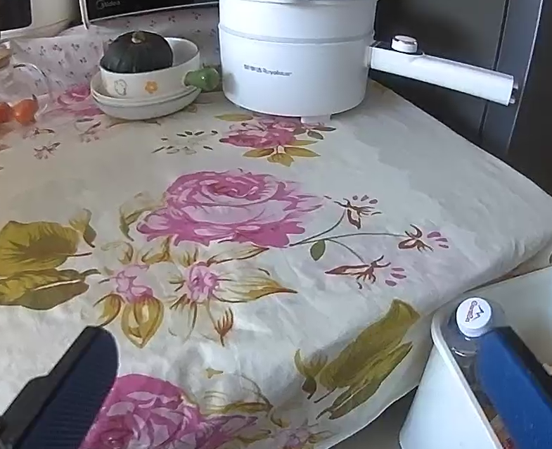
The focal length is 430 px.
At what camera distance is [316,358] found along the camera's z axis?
302 mm

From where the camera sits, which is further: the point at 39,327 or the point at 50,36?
the point at 50,36

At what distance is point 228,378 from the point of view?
289 mm

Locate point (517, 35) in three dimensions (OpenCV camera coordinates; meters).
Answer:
(0.358, -0.280, 0.526)

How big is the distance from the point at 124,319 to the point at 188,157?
0.786 ft

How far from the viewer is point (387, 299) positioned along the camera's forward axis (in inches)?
12.95

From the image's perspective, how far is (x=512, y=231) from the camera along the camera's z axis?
391 millimetres

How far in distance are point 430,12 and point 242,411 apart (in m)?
0.747

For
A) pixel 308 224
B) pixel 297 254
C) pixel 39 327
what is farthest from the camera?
pixel 308 224

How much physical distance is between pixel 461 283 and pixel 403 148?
0.228 meters

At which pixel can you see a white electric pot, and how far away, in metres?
[299, 45], 0.496 metres

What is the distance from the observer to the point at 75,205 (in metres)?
0.431

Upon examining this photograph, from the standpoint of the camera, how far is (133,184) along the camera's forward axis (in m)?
0.462

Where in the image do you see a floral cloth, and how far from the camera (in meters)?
(204, 217), 0.415 meters

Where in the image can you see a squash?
(148, 62)

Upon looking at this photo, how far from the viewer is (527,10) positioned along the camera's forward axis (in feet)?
1.612

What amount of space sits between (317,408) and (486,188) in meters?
0.303

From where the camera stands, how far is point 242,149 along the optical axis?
20.31 inches

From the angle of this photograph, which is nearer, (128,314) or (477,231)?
(128,314)

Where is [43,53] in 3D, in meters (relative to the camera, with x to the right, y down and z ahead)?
(-0.410, -0.294, 0.636)
